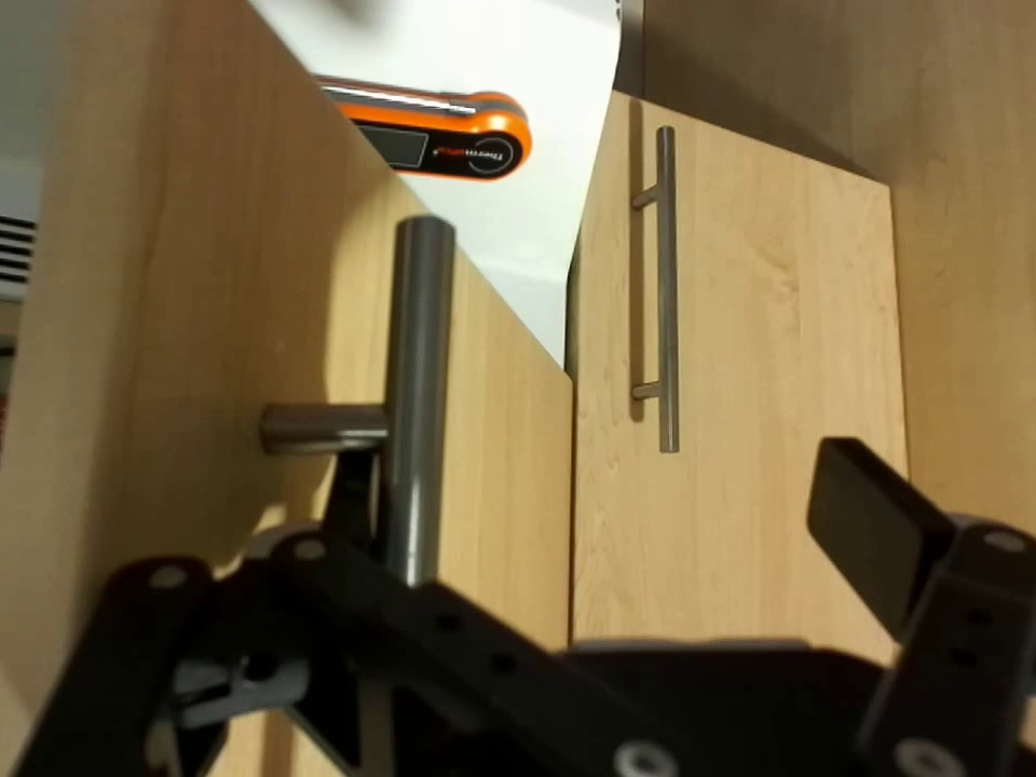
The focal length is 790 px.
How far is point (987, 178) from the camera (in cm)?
58.3
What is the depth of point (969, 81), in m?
0.606
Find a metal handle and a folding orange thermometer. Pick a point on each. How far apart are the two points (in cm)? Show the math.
Metal handle: pixel (658, 390), depth ≈ 47.7 cm
Folding orange thermometer: pixel (442, 133), depth ≈ 36.0 cm
Difference across the image ≈ 17.4 cm
Depth difference = 47.7 − 36.0 = 11.7 cm
Distance = √(difference across the image² + depth difference²) = √(17.4² + 11.7²) = 21.0 cm
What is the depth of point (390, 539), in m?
0.136
